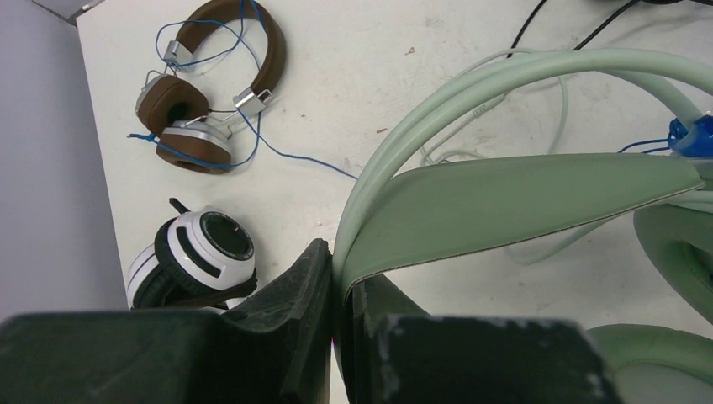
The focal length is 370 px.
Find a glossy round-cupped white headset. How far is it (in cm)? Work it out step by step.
Pixel: (192, 271)
Endpoints: (141, 253), (254, 252)
Span in pixels = sqrt((254 - 141)^2 + (253 - 252)^2) = 113 px
Actual span ≈ 11.1 cm
Depth = focal length * actual span / span in pixels = 370 * 11.1 / 113 = 36.3 cm
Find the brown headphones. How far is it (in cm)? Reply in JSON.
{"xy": [171, 104], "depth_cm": 41.7}
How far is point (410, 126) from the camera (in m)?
0.112
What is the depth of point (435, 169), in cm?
12.9
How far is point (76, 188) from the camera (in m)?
0.507
